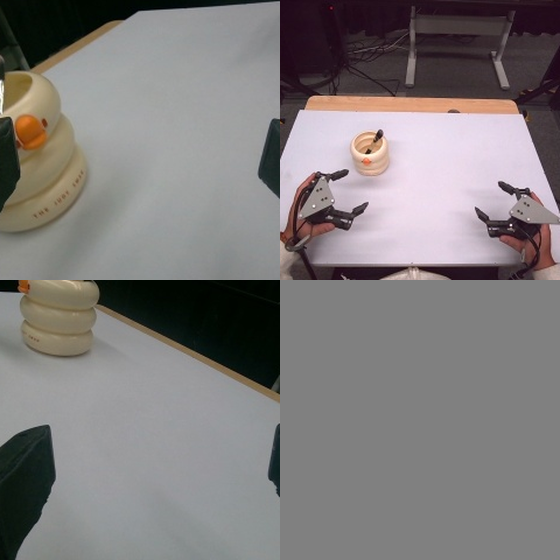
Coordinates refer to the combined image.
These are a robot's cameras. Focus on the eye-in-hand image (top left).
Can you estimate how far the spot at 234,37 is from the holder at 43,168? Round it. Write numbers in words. fifteen inches
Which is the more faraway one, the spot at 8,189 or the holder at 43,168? the holder at 43,168
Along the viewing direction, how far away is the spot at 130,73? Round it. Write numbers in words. sixteen inches
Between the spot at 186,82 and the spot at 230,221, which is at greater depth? the spot at 186,82
